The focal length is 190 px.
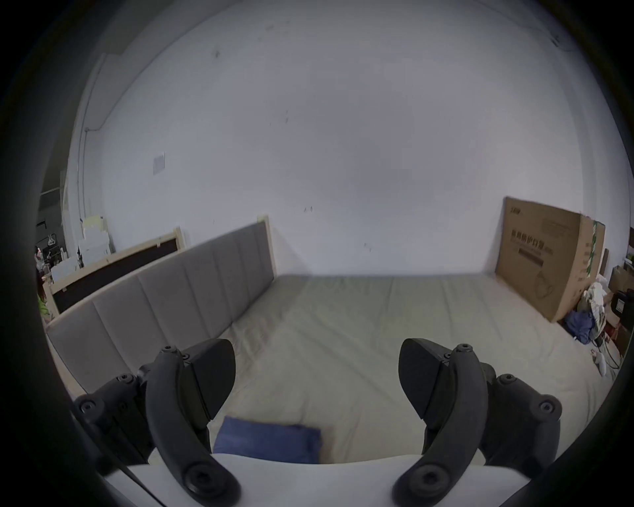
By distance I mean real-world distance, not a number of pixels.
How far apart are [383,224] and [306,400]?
902 millimetres

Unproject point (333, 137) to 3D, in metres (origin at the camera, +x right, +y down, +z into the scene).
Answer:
(0.085, -0.640, 0.895)

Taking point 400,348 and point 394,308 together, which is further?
point 394,308

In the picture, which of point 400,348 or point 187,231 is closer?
point 400,348

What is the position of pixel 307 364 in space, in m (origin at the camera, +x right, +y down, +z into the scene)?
(-0.029, 0.340, 0.512)

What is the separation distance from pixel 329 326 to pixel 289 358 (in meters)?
0.206

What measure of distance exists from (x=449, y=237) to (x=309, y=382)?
3.395ft

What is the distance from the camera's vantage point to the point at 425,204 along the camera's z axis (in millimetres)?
901

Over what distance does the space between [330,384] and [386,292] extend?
0.566 m

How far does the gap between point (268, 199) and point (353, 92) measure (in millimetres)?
819

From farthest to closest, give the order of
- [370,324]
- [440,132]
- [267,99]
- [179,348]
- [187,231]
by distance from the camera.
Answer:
[187,231]
[267,99]
[440,132]
[370,324]
[179,348]

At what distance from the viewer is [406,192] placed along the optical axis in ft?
2.977

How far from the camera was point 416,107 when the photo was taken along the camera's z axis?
0.726 m

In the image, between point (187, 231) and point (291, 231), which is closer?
point (291, 231)

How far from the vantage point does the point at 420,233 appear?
37.69 inches

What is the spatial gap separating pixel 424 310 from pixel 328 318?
419 millimetres

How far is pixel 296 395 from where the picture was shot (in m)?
0.406

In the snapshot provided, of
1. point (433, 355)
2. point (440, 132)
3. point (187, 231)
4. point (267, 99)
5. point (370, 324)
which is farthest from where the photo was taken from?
point (187, 231)

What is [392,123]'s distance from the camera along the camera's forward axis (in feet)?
2.612

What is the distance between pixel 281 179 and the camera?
1.030 m

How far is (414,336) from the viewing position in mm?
568

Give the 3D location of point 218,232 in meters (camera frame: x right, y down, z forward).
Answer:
(-0.725, -0.158, 1.239)

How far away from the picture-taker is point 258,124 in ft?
3.097
